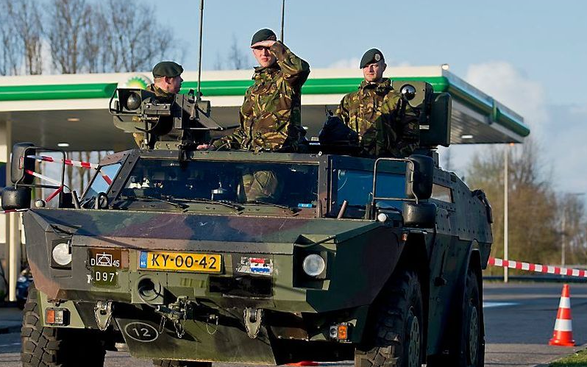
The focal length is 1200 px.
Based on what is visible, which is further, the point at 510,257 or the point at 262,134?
the point at 510,257

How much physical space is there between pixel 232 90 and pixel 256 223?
58.4 feet

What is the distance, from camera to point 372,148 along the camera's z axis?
1014 cm

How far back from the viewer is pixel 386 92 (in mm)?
10525

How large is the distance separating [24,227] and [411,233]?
2.59 m

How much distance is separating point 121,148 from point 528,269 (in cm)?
1808

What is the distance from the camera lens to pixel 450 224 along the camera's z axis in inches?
383

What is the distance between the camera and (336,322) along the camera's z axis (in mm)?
7565

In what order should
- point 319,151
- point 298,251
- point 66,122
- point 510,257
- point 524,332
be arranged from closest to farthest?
1. point 298,251
2. point 319,151
3. point 524,332
4. point 66,122
5. point 510,257

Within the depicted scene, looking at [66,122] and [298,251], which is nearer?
[298,251]

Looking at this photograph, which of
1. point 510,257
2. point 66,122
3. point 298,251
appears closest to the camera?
point 298,251

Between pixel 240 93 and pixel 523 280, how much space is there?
1441 inches

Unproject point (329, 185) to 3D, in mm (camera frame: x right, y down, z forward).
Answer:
(249, 15, 8372)

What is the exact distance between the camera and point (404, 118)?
34.1 ft

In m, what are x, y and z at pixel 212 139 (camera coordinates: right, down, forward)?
(-0.65, -0.36, 9.74)

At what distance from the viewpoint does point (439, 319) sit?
9.55 m

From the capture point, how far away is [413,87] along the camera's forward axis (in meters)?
11.1

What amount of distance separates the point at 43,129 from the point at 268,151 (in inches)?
868

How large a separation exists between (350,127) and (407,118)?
55cm

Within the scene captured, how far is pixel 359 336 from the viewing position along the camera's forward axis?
7617mm

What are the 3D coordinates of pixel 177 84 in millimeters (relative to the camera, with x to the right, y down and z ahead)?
(-1140, -970, 11855)

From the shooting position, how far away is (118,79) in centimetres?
2583
